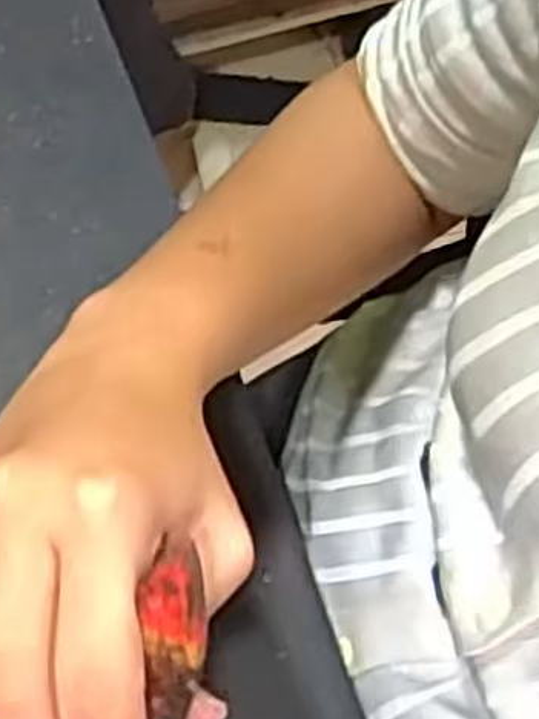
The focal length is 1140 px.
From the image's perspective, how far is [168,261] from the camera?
14.16 inches

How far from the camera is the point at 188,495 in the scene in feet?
0.948

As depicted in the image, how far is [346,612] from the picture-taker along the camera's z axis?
46.7 centimetres

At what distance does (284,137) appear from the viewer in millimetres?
427

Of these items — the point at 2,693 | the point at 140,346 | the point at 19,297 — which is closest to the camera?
the point at 2,693

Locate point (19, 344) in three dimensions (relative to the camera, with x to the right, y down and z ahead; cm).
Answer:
(-10.6, -0.6, 48.2)

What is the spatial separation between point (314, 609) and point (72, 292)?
163 mm

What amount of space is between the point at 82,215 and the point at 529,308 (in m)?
0.246

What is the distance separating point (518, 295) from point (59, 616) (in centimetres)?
15.0

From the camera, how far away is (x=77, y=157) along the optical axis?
513 mm

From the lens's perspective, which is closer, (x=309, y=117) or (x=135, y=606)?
(x=135, y=606)

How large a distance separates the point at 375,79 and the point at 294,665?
0.723 ft

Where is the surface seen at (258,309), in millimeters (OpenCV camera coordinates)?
(-4, -16, 369)

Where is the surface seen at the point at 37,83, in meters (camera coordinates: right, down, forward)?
(-0.109, -0.130, 0.523)

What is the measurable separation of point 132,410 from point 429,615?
18.0 cm

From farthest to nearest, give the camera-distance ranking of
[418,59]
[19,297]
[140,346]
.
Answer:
1. [19,297]
2. [418,59]
3. [140,346]

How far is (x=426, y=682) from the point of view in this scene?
43.9 cm

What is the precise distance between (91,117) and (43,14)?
6.3cm

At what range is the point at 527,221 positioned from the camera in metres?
0.326

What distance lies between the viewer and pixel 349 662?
0.468 m

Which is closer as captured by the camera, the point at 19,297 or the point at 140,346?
the point at 140,346

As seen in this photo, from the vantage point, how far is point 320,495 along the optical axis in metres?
0.488

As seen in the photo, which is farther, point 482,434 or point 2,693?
point 482,434
